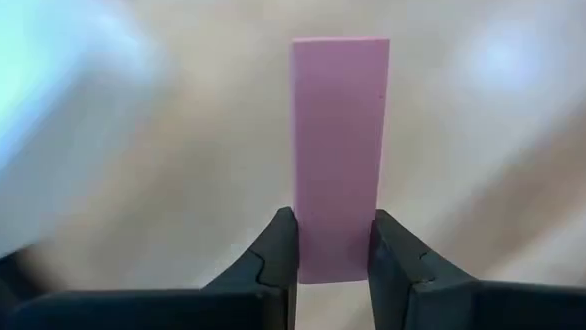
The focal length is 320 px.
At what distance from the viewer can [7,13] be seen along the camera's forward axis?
20.8 cm

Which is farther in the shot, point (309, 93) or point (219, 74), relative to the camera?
point (219, 74)

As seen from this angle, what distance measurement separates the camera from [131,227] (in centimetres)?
21.3

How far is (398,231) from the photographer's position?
8.5cm

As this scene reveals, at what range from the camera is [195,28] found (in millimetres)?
185

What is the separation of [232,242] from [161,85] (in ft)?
0.340

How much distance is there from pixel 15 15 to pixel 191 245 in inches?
7.20

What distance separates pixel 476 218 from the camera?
0.553ft

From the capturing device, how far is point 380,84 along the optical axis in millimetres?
84

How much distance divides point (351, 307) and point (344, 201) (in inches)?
4.96

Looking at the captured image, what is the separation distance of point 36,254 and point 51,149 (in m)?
0.080

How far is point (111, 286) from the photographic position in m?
0.223

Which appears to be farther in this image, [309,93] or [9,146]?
[9,146]

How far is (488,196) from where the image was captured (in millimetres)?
166

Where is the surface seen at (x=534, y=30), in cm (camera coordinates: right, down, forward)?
(11.4, -6.4, 15.1)

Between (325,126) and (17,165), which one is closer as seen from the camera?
(325,126)

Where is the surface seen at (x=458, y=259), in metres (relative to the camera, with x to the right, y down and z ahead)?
(0.090, 0.051, 0.173)
